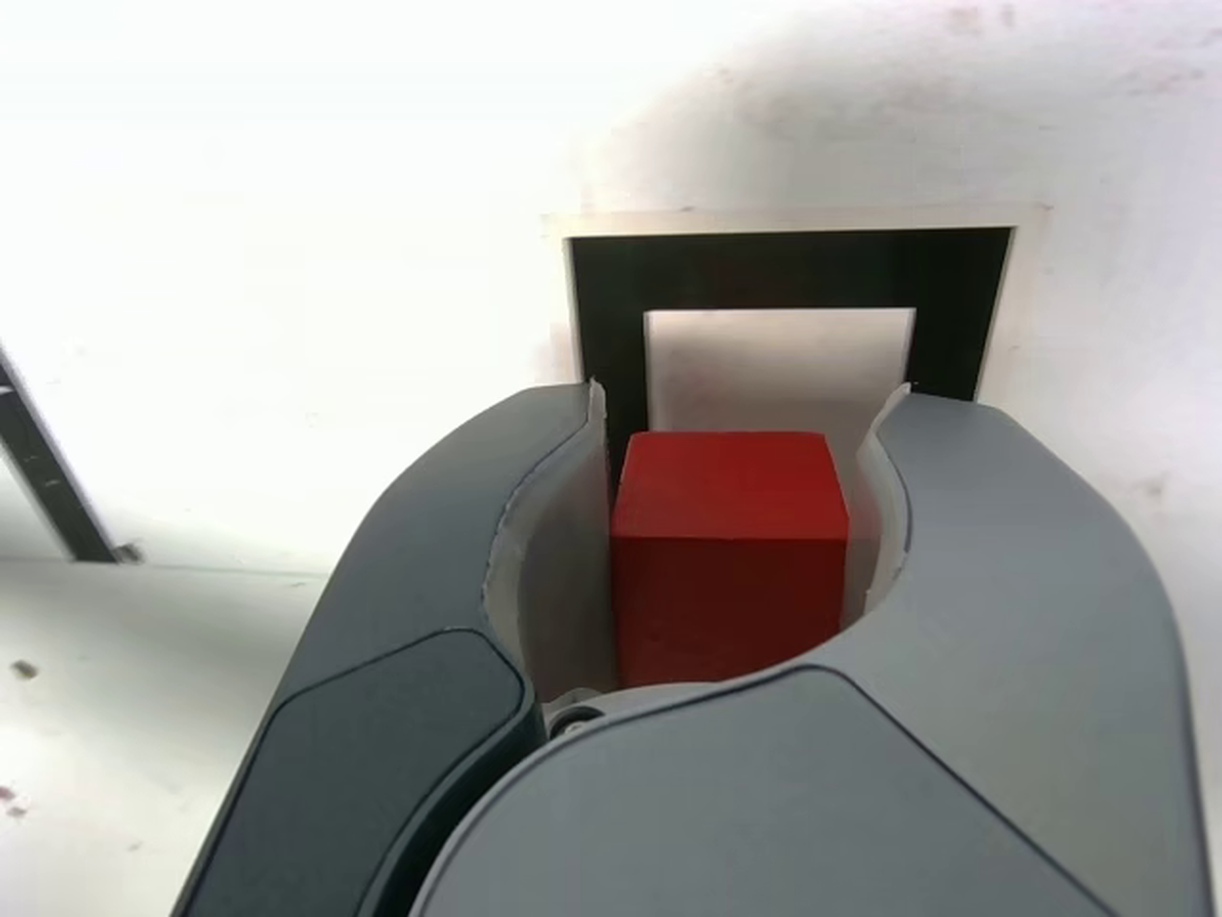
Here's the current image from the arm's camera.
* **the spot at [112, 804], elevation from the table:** 0 cm
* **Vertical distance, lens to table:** 17 cm
